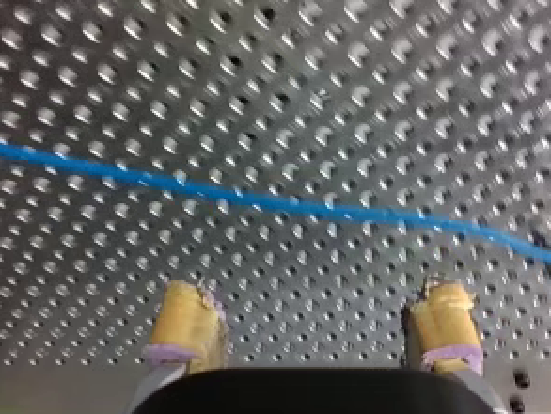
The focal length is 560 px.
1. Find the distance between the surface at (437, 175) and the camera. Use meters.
Somewhere near 0.291 m.
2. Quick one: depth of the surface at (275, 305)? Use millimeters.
It's about 362 mm away.
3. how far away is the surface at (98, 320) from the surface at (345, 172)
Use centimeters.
I get 20.3 cm.
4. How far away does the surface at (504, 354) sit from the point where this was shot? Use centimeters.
About 36.4 cm.
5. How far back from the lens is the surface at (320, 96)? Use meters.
About 0.273 m from the camera.
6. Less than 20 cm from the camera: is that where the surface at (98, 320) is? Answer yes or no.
no
